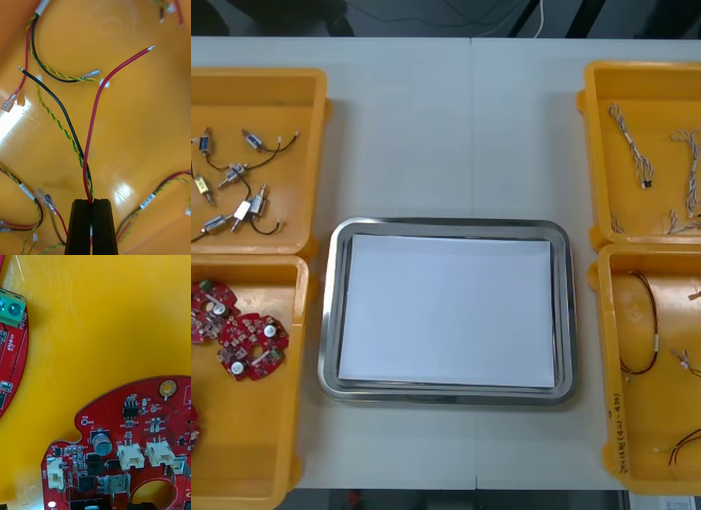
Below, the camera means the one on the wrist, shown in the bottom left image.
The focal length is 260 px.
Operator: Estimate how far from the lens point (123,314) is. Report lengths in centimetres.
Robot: 10.1 cm
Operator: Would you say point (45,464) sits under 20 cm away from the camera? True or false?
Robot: True
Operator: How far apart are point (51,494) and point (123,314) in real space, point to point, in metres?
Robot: 0.075 m
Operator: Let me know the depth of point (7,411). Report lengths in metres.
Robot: 0.101 m
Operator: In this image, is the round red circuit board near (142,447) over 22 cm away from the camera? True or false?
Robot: False
